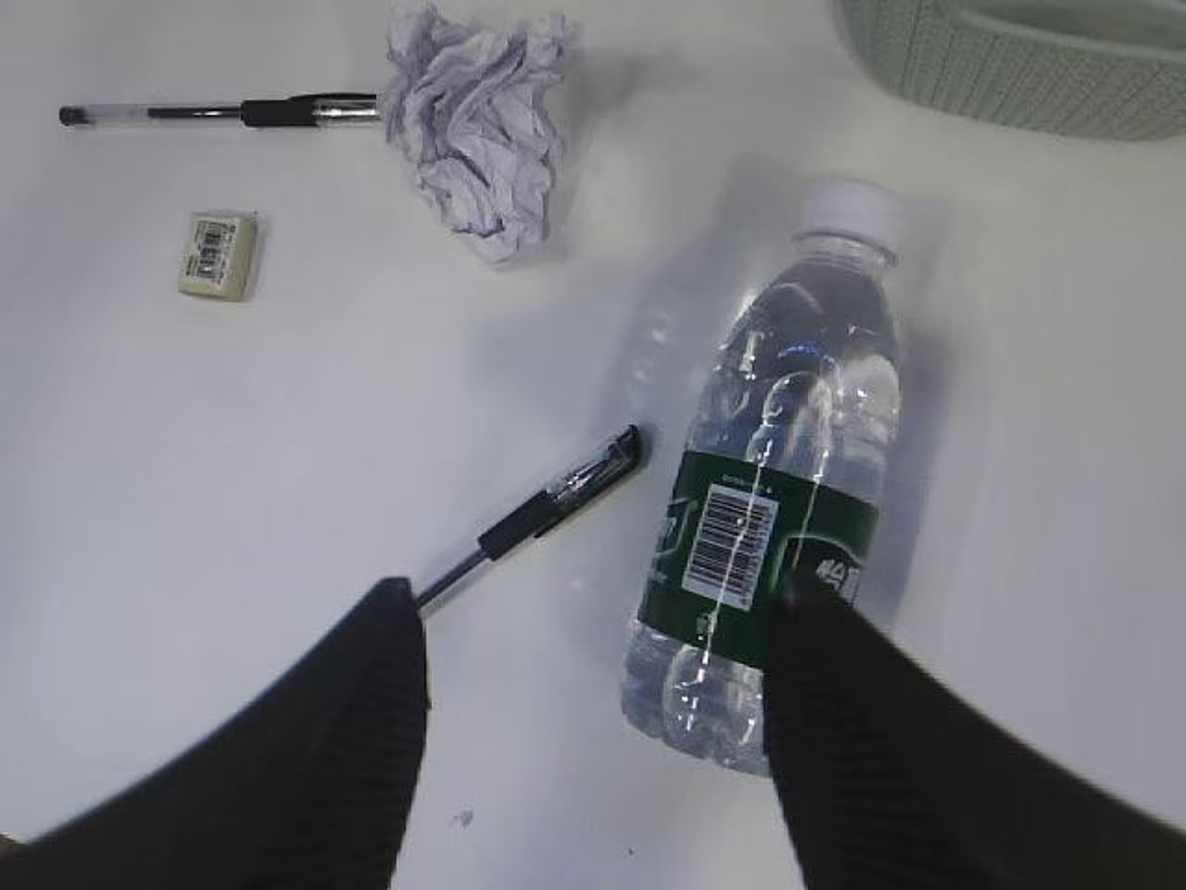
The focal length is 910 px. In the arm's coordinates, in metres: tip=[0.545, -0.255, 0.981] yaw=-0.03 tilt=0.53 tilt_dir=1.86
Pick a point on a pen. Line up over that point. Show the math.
Pen: at (532, 520)
Where the gripper would land: (670, 534)
Gap right in the image ≈ -0.051 m
Gap up in the image ≈ 0.002 m
Image right, in the arm's axes = (cos(yaw), sin(yaw)) = (cos(-0.03), sin(-0.03)) = (1.000, -0.030)
Image up, in the arm's axes = (-sin(yaw), cos(yaw)) = (0.030, 1.000)
Move = gap right × image right + gap up × image up = -0.051 × (1.000, -0.030) + 0.002 × (0.030, 1.000) = (-0.051, 0.004) m
Target = tip + move = (0.545, -0.255) + (-0.051, 0.004) = (0.494, -0.251) m
Distance to move = √((-0.051)² + 0.004²) = 0.051 m
Lined up to begin with (within 0.02 m)? 0.051 ≥ 0.02, so no
